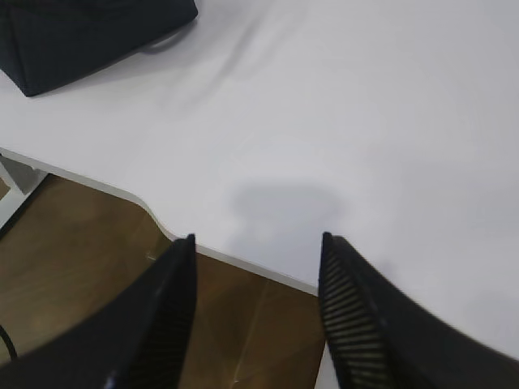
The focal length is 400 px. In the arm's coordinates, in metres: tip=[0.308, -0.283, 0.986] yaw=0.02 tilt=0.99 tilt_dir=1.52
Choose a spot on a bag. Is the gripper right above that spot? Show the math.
Bag: pixel (81, 32)
Where the gripper would land: (223, 361)
Gap right in the image: about -0.154 m
Gap up in the image: about 0.300 m
Image right, in the arm's axes = (cos(yaw), sin(yaw)) = (cos(0.02), sin(0.02)) = (1.000, 0.020)
Image up, in the arm's axes = (-sin(yaw), cos(yaw)) = (-0.020, 1.000)
Move = gap right * image right + gap up * image up = -0.154 * (1.000, 0.020) + 0.300 * (-0.020, 1.000) = (-0.160, 0.297) m
Target = tip + move = (0.308, -0.283) + (-0.160, 0.297) = (0.148, 0.014) m
Length of the move = sqrt((-0.160)^2 + 0.297^2) = 0.337 m
Lined up (within 0.02 m)? 0.337 >= 0.02, so no
